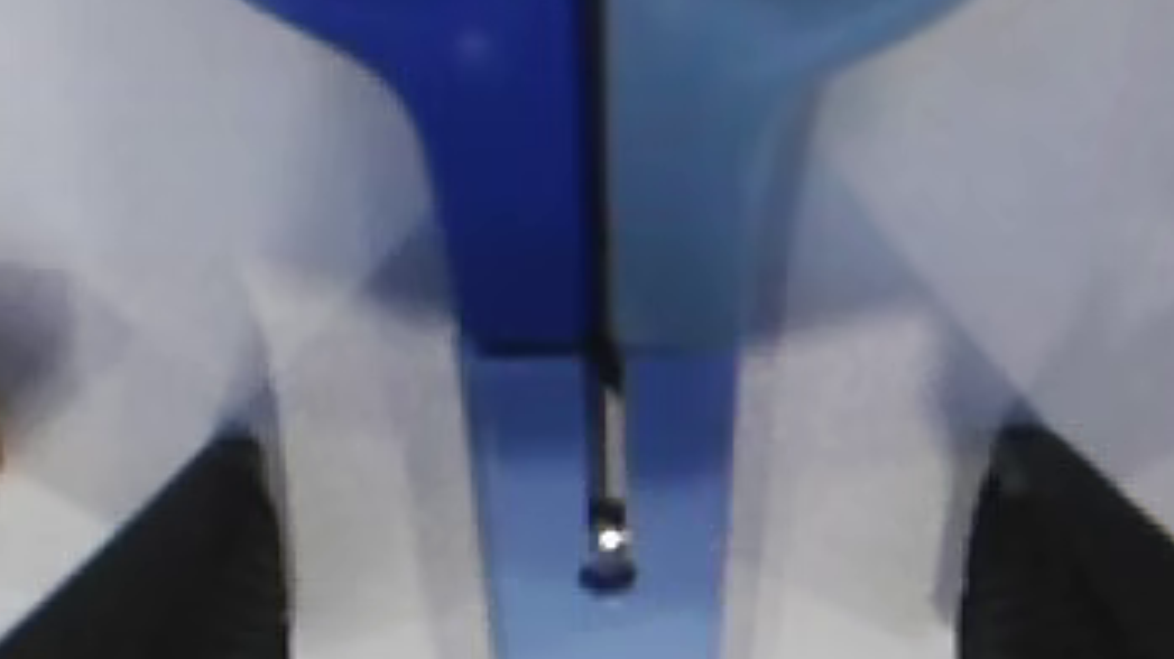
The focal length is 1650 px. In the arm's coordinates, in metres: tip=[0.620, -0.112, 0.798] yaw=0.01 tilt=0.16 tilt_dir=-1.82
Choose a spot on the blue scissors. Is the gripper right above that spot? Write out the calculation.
Blue scissors: pixel (600, 119)
Going straight down, the gripper lands at: (616, 484)
Error right in the picture ≈ -0.001 m
Error up in the picture ≈ 0.034 m
Picture right, in the arm's axes = (cos(yaw), sin(yaw)) = (cos(0.01), sin(0.01)) = (1.000, 0.010)
Picture up, in the arm's axes = (-sin(yaw), cos(yaw)) = (-0.010, 1.000)
Move = error right × picture right + error up × picture up = -0.001 × (1.000, 0.010) + 0.034 × (-0.010, 1.000) = (-0.001, 0.034) m
Goal = tip + move = (0.620, -0.112) + (-0.001, 0.034) = (0.619, -0.078) m
Distance to move = √((-0.001)² + 0.034²) = 0.034 m
Lined up (within 0.02 m)? 0.034 ≥ 0.02, so no
